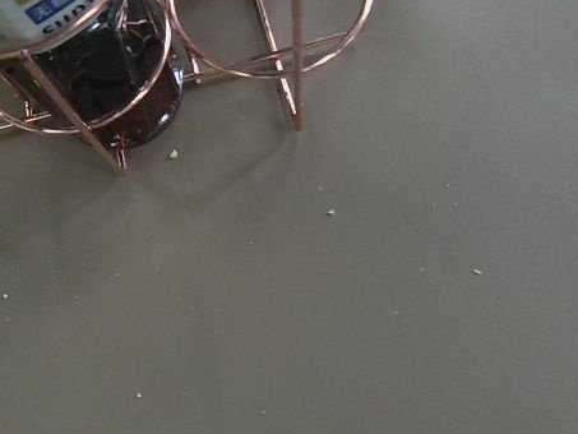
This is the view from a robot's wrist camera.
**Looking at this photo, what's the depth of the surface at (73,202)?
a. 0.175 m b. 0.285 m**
b

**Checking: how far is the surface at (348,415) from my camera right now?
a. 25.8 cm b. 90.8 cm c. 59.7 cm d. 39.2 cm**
a

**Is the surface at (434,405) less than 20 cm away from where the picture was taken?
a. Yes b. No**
b

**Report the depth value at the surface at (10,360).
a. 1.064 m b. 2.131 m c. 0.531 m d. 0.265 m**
d

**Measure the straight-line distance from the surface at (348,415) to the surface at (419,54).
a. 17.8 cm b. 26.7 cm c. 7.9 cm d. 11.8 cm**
a

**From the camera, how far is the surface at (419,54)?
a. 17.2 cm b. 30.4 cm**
b

